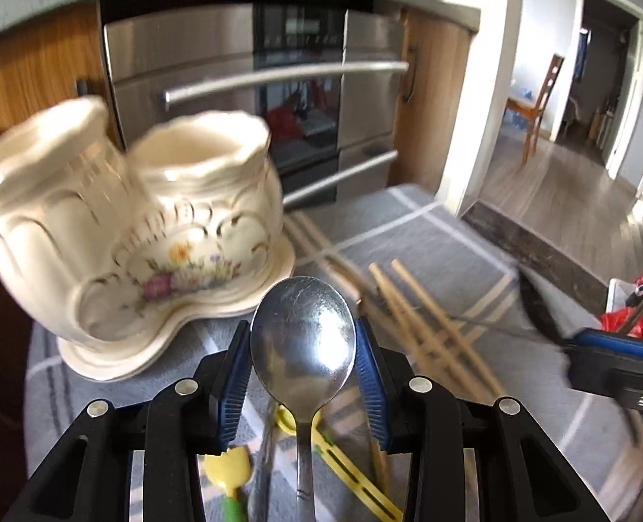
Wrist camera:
Compute the depth of the grey cloth near (445,243) in camera coordinates.
A) 0.277 meters B) 0.550 meters
Answer: A
Depth reading at the cream holder near (130,233)?
A) 0.024 meters B) 0.255 meters C) 0.053 meters D) 0.117 meters
Answer: D
Would you say the spot at (255,225) sits under 0.078 meters away from the camera?
A) No B) Yes
Answer: A
Roughly how far is the grey cloth near (445,243) from the spot at (354,281) in the actual scene?
A) 0.063 meters B) 0.038 meters C) 0.178 meters D) 0.106 meters
Answer: D
What's the camera's distance to the spot at (348,78)?
A) 0.937 meters B) 0.501 meters C) 0.268 meters D) 1.754 meters
Answer: B
In this picture, how far from the camera is the spot at (274,350)?
A) 0.107 meters B) 0.175 meters C) 0.066 meters D) 0.040 meters
Answer: A
Not the pixel distance, the real one: how far is the cream holder near (130,233) from the spot at (274,350)?
A) 0.127 meters B) 0.081 meters C) 0.052 meters D) 0.199 meters
Answer: B
At what distance from the camera does the spot at (514,348) appear?
A) 0.934 meters B) 0.089 meters C) 0.195 meters D) 0.427 meters
Answer: C
